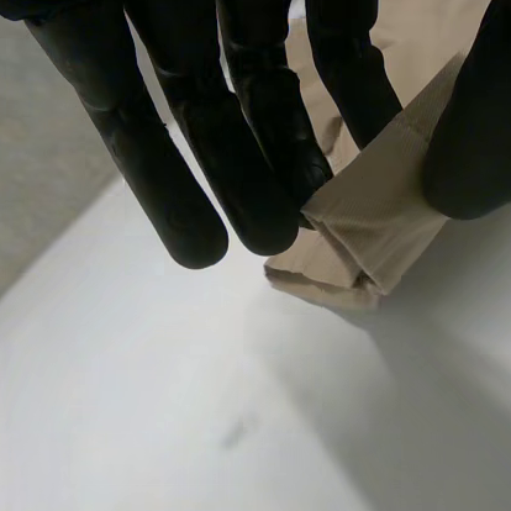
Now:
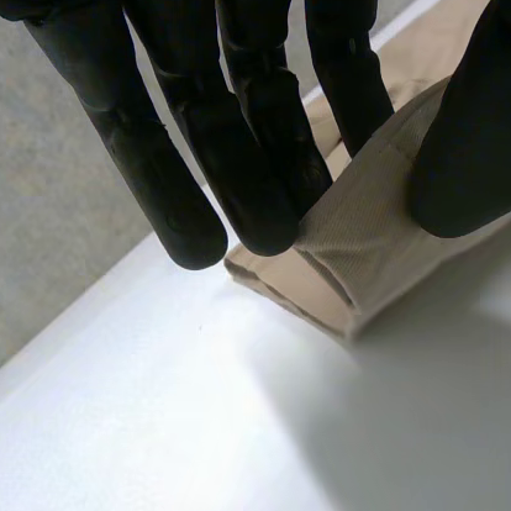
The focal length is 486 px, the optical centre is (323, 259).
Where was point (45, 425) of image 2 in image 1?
[78, 334]
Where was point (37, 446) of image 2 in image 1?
[78, 348]
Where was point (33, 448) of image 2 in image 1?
[76, 350]
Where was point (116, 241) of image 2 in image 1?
[93, 181]
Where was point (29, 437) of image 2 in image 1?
[66, 344]
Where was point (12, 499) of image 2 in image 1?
[72, 383]
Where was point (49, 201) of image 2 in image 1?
[29, 147]
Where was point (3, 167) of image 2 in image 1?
out of view
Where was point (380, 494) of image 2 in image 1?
[337, 339]
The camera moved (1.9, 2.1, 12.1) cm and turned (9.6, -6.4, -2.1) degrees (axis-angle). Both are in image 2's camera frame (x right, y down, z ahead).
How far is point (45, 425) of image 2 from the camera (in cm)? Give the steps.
Same point in image 1: (78, 334)
Lens distortion: small
With the camera's turn undone = (78, 334) rotated by (-9.6, 6.4, 2.1) degrees = (131, 406)
Disparity in x = 131 - 45 = 86 px
Pixels from centre = 131 - 323 = -192 px
Depth = (focal length * move right - pixels from centre * move ahead) / disparity = (486 * 1.9 - (-192) * 12.1) / 86 = (923.4 - (-2323.2)) / 86 = 3246.6 / 86 = 37.8 cm
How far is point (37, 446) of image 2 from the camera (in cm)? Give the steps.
Same point in image 1: (78, 348)
Lens distortion: small
With the camera's turn undone = (78, 348) rotated by (-9.6, 6.4, 2.1) degrees = (129, 421)
Disparity in x = 129 - 37 = 92 px
Pixels from centre = 129 - 323 = -194 px
Depth = (focal length * move right - pixels from centre * move ahead) / disparity = (486 * 1.9 - (-194) * 12.1) / 92 = (923.4 - (-2347.4)) / 92 = 3270.8 / 92 = 35.6 cm
